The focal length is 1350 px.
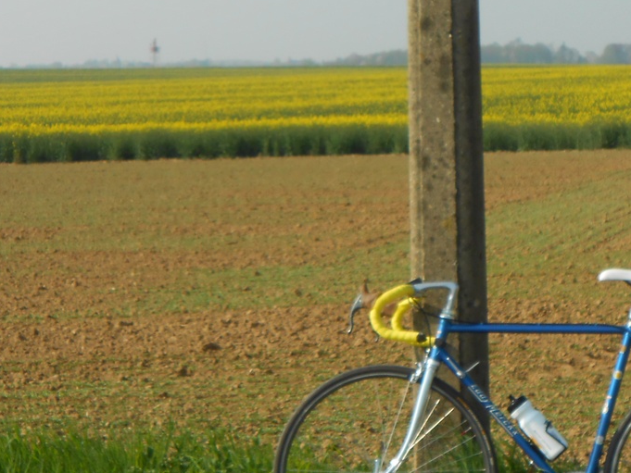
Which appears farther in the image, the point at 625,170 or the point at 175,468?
the point at 625,170

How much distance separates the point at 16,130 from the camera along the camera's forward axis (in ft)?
142

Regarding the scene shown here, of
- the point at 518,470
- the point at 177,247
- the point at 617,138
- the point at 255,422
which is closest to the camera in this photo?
the point at 518,470

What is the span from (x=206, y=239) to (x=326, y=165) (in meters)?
15.3

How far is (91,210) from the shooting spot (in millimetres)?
25364

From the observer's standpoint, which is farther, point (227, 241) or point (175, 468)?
point (227, 241)

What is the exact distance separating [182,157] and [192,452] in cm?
3421

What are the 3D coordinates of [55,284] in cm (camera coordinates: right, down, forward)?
(-315, 58, 1636)

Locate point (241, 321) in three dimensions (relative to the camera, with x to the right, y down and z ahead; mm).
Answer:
(-731, 839, 13365)

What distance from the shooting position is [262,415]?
9007 millimetres

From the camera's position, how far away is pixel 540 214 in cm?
2272

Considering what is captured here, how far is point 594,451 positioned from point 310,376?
19.3 ft

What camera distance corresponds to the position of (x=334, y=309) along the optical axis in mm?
14013

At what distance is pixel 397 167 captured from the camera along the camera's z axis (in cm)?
3481

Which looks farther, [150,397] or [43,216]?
[43,216]

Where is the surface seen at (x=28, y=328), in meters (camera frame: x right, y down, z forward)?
(-2.82, 0.90, 13.28)

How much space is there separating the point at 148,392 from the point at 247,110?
4412 cm

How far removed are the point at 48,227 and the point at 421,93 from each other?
60.1ft

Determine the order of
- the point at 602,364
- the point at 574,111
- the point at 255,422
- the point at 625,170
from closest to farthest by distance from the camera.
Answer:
the point at 255,422 → the point at 602,364 → the point at 625,170 → the point at 574,111

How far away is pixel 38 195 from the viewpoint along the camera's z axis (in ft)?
94.4

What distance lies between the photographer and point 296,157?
127 ft

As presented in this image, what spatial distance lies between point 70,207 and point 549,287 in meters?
13.3

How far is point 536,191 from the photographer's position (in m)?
26.9
